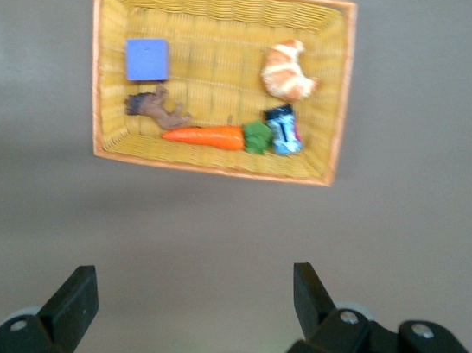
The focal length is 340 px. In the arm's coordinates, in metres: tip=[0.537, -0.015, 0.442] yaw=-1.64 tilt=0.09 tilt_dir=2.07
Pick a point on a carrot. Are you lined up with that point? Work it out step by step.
Carrot: at (227, 137)
Where the gripper would land: (227, 143)
Gap right in the picture ≈ 0.000 m
Gap up in the picture ≈ 0.010 m
Picture right, in the arm's axes = (cos(yaw), sin(yaw)) = (cos(-1.64), sin(-1.64)) = (-0.069, -0.998)
Picture up, in the arm's axes = (-sin(yaw), cos(yaw)) = (0.998, -0.069)
Move = gap right × picture right + gap up × picture up = 0.000 × (-0.069, -0.998) + 0.010 × (0.998, -0.069) = (0.010, -0.001) m
New position = tip + move = (0.537, -0.015) + (0.010, -0.001) = (0.547, -0.016) m
Length of the move = √(0.010² + (-0.001)²) = 0.010 m
Lined up (within 0.02 m)? 0.010 < 0.02, so yes
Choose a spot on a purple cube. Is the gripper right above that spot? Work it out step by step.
Purple cube: at (146, 54)
Where the gripper would land: (227, 143)
Gap right in the picture ≈ -0.121 m
Gap up in the picture ≈ 0.145 m
Picture right, in the arm's axes = (cos(yaw), sin(yaw)) = (cos(-1.64), sin(-1.64)) = (-0.069, -0.998)
Picture up, in the arm's axes = (-sin(yaw), cos(yaw)) = (0.998, -0.069)
Move = gap right × picture right + gap up × picture up = -0.121 × (-0.069, -0.998) + 0.145 × (0.998, -0.069) = (0.153, 0.111) m
New position = tip + move = (0.537, -0.015) + (0.153, 0.111) = (0.690, 0.096) m
Length of the move = √(0.153² + 0.111²) = 0.189 m
Lined up (within 0.02 m)? 0.189 ≥ 0.02, so no
